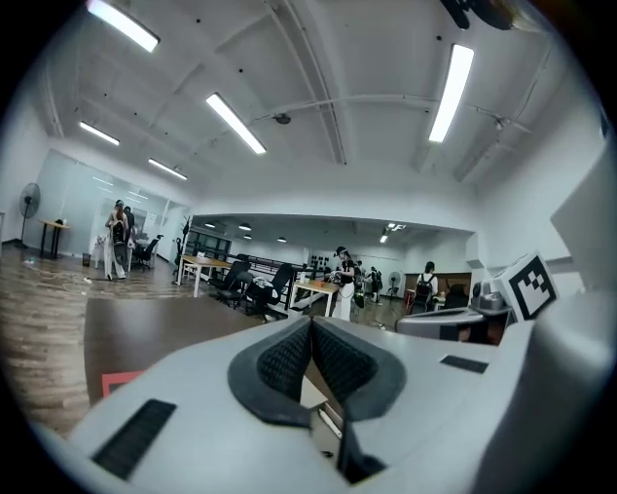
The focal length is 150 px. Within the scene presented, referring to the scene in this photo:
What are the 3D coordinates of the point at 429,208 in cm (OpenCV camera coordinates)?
(213.7, -68.6, 211.5)

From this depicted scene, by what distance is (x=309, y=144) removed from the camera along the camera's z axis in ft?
8.526

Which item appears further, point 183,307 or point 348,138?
point 348,138

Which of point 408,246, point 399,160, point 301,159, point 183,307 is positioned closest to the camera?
point 183,307

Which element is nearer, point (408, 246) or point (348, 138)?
point (348, 138)

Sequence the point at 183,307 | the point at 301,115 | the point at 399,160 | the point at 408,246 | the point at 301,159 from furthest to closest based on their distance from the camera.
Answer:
the point at 408,246 > the point at 301,159 > the point at 399,160 > the point at 301,115 > the point at 183,307

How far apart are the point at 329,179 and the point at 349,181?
421 mm

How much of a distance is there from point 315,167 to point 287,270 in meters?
2.279

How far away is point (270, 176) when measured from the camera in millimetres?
3365

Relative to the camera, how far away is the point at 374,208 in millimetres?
2447

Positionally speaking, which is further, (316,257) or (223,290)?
(316,257)

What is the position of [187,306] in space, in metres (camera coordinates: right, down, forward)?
(-0.710, 0.351, 0.682)

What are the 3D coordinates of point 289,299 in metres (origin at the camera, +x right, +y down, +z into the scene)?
(-0.358, 0.997, 2.671)

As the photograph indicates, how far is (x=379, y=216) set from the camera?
7.852 ft

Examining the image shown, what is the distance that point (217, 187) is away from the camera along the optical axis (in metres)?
4.084

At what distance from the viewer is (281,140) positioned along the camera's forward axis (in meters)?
2.588

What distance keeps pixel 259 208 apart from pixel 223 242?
2.596m

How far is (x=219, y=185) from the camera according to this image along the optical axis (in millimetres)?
4057

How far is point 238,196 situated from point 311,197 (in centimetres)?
213.3

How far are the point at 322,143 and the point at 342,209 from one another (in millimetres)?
1365

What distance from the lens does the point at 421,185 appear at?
2.199 m

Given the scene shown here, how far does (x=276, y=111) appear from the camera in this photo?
1932mm

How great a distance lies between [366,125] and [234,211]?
354.9 centimetres
